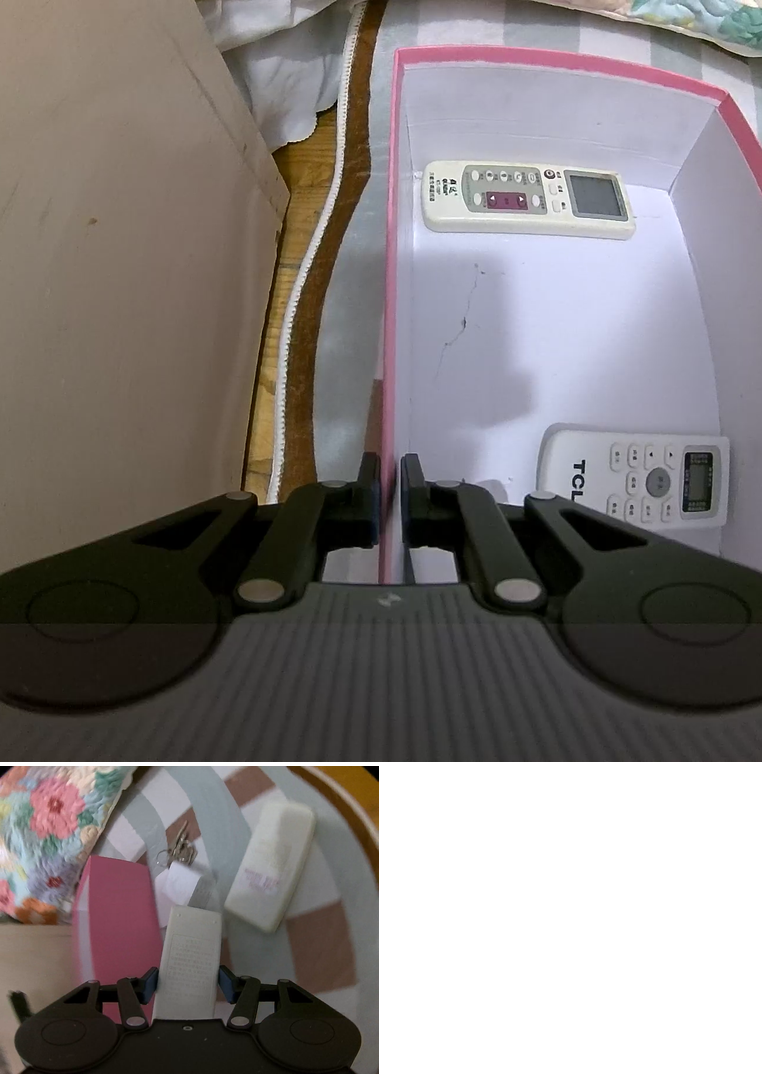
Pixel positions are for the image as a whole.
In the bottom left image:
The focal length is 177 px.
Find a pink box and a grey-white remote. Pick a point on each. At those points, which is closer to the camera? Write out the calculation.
Pink box: at (118, 920), depth ≈ 22.9 cm
Grey-white remote: at (192, 955), depth ≈ 12.7 cm
Depths: 12.7 < 22.9
Closer: grey-white remote
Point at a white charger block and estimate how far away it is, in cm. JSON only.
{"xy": [182, 882], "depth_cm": 18.9}
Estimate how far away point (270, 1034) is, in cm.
4.6
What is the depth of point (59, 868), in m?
0.31
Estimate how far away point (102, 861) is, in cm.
24.2
